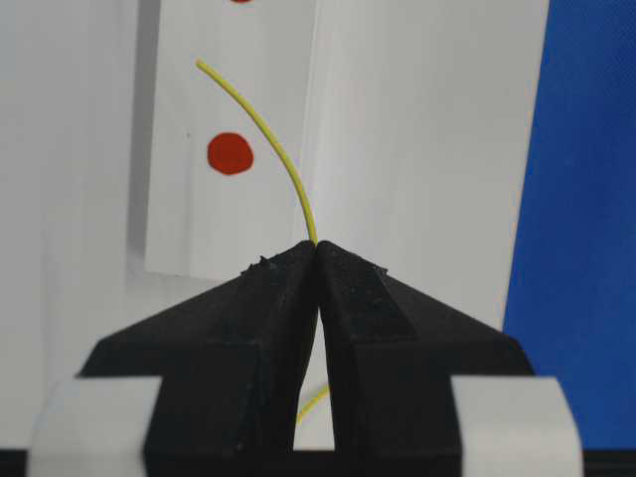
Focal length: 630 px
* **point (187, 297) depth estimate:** 10.1 inches
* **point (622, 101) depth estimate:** 9.8 inches
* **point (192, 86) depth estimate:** 8.9 inches
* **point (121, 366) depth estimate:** 2.8 inches
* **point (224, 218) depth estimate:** 9.2 inches
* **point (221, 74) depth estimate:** 8.8 inches
